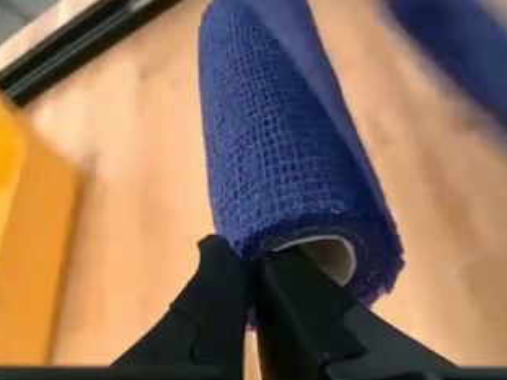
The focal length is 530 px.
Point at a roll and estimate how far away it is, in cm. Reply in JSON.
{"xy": [286, 147], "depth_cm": 10.5}
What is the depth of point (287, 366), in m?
0.077
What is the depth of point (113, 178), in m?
0.475
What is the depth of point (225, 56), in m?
0.133
